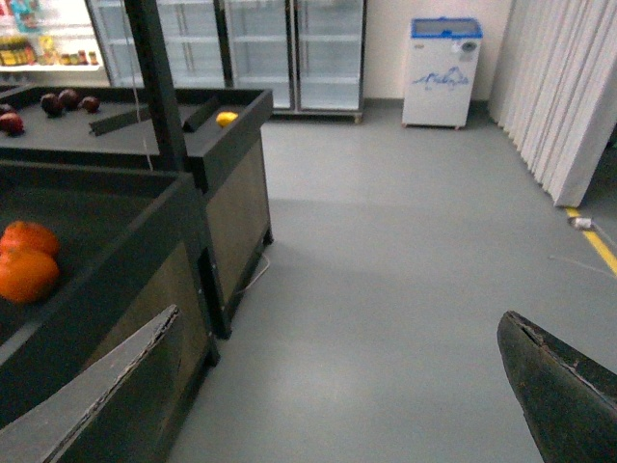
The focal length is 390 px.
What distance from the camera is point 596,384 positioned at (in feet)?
0.233

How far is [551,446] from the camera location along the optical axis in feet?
0.265

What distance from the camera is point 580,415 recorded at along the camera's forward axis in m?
0.073

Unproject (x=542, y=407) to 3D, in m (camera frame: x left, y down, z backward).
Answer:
(-0.051, 0.037, -0.083)

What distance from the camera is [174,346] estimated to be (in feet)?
0.307

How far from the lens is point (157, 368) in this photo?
0.277 ft

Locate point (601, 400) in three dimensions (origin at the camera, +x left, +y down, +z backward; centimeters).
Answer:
(-5.3, 3.0, -6.8)

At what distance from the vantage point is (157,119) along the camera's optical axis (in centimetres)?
89.2

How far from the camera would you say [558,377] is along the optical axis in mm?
78

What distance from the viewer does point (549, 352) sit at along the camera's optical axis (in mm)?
81

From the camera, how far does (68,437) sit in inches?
2.35

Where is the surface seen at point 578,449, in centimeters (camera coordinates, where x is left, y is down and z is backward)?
(-5.2, 4.1, -7.4)
